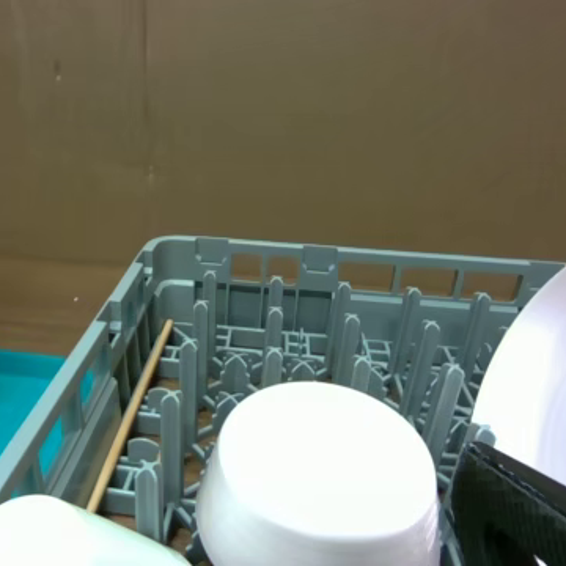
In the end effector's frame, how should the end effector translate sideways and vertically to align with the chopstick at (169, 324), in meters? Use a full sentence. In the gripper's own frame, pointing the fingers straight at the chopstick at (169, 324) calls for a shift of 0.037 meters to the left and 0.154 meters down.
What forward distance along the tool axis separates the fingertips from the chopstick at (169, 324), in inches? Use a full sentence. Along where the gripper points, the separation between its tips and the chopstick at (169, 324) is 12.9 inches.
